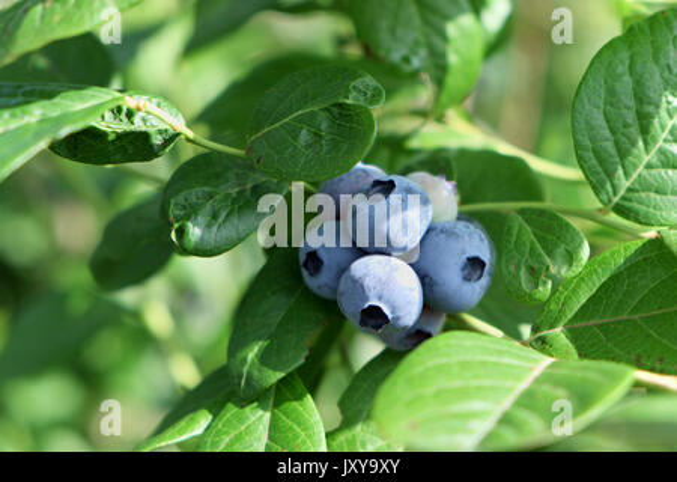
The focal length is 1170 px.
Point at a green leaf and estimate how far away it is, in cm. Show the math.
Position in the image: (489, 395)
Opposite edges: (375, 401), (631, 383)
Size in pixels = sqrt((631 - 375)^2 + (401 - 383)^2) = 257 px
Actual size ≈ 4.0 cm
Distance from the camera = focal length * actual size / size in pixels = 1170 * 4.0 / 257 = 18.2 cm
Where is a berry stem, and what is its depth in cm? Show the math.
Position in the image: (563, 211)
Opposite edges: (461, 207), (656, 234)
Size in pixels = sqrt((656 - 461)^2 + (234 - 207)^2) = 197 px
Actual size ≈ 3.9 cm
Distance from the camera = focal length * actual size / size in pixels = 1170 * 3.9 / 197 = 23.2 cm
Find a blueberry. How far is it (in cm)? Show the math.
Position in the image: (455, 265)
Opposite edges: (447, 312), (462, 219)
Size in pixels = sqrt((462 - 447)^2 + (312 - 219)^2) = 94 px
Actual size ≈ 1.7 cm
Distance from the camera = focal length * actual size / size in pixels = 1170 * 1.7 / 94 = 21.2 cm
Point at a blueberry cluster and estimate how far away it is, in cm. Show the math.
Position in the image: (397, 255)
Opposite edges: (324, 220), (480, 297)
Size in pixels = sqrt((480 - 324)^2 + (297 - 220)^2) = 174 px
Actual size ≈ 3.1 cm
Distance from the camera = focal length * actual size / size in pixels = 1170 * 3.1 / 174 = 20.8 cm
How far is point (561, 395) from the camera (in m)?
0.181
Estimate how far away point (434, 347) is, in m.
0.190
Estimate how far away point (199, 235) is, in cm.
20.4
